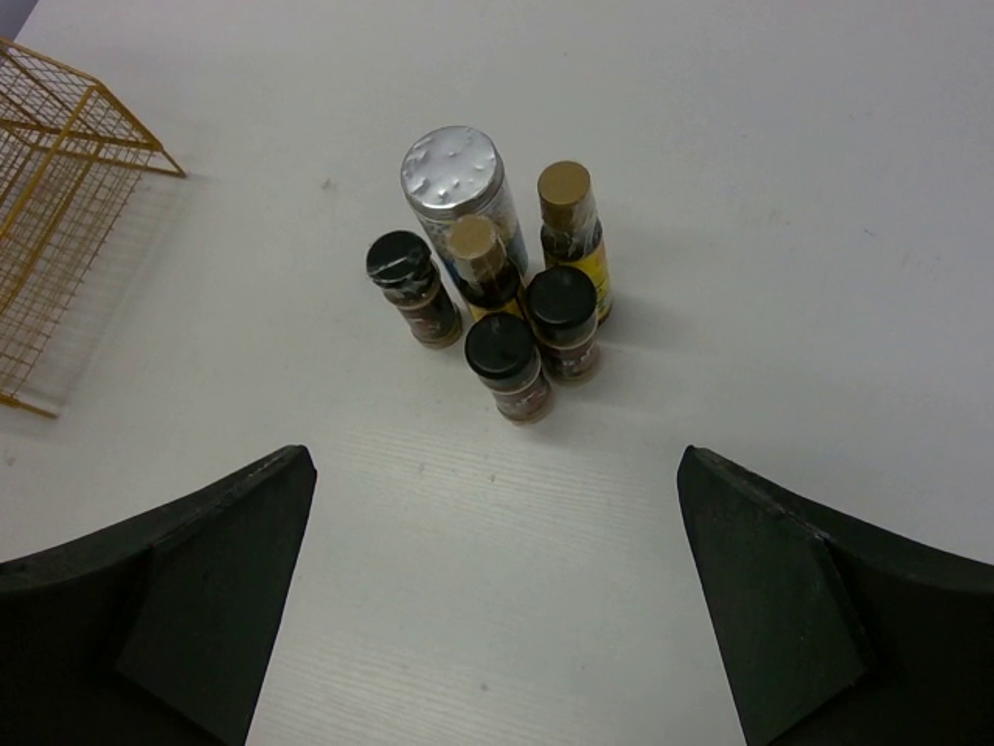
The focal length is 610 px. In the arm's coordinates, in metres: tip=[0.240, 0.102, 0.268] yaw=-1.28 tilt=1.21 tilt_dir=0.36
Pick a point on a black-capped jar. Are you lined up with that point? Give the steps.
Black-capped jar: at (561, 302)
Spot straight below the gripper: (574, 543)
Error right in the picture ≈ 0.006 m, after correcting for the viewing angle (in raw pixels, the point is left of the landing spot)
Error up in the picture ≈ 0.125 m
Picture right, in the arm's axes = (cos(yaw), sin(yaw)) = (cos(-1.28), sin(-1.28)) = (0.287, -0.958)
Picture up, in the arm's axes = (-sin(yaw), cos(yaw)) = (0.958, 0.287)
Move = error right × picture right + error up × picture up = 0.006 × (0.287, -0.958) + 0.125 × (0.958, 0.287) = (0.121, 0.030) m
Target = tip + move = (0.240, 0.102) + (0.121, 0.030) = (0.361, 0.132) m
Length of the move = √(0.121² + 0.030²) = 0.125 m
Lined up (within 0.02 m)? 0.125 ≥ 0.02, so no
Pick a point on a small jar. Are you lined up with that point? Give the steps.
Small jar: at (401, 268)
Spot straight below the gripper: (574, 543)
Error right in the picture ≈ -0.090 m
Error up in the picture ≈ 0.156 m
Picture right, in the arm's axes = (cos(yaw), sin(yaw)) = (cos(-1.28), sin(-1.28)) = (0.287, -0.958)
Picture up, in the arm's axes = (-sin(yaw), cos(yaw)) = (0.958, 0.287)
Move = error right × picture right + error up × picture up = -0.090 × (0.287, -0.958) + 0.156 × (0.958, 0.287) = (0.124, 0.131) m
Target = tip + move = (0.240, 0.102) + (0.124, 0.131) = (0.364, 0.233) m
Length of the move = √(0.124² + 0.131²) = 0.180 m
Lined up (within 0.02 m)? 0.180 ≥ 0.02, so no
